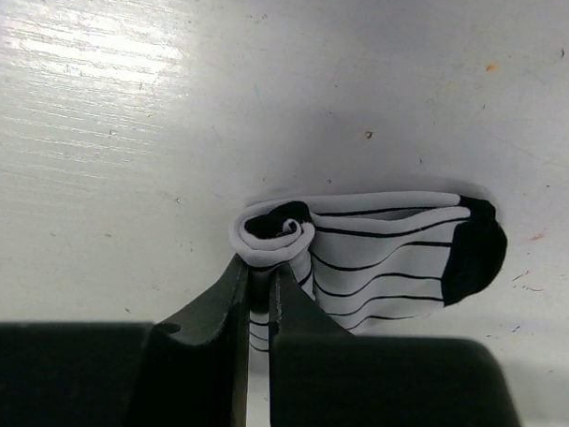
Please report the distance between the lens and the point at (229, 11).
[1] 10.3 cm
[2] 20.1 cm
[1]

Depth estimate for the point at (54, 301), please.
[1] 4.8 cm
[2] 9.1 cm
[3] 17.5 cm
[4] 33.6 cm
[3]

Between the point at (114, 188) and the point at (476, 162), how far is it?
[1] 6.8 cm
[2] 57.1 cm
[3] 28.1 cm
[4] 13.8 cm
[4]

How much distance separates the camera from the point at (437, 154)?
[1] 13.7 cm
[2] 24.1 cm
[1]

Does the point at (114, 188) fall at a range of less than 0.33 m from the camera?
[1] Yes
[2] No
[1]

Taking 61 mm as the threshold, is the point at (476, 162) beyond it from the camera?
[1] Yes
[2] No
[1]

